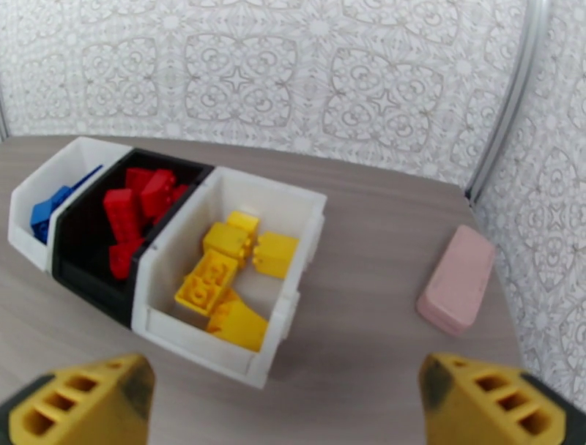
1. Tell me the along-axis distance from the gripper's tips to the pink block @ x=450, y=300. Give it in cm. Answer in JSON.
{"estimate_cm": 15.8}
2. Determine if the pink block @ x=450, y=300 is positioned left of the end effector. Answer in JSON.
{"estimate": false}
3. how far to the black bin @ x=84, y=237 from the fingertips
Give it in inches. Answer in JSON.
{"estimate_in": 11.5}
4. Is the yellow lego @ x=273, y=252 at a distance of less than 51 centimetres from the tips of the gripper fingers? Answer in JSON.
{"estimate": true}
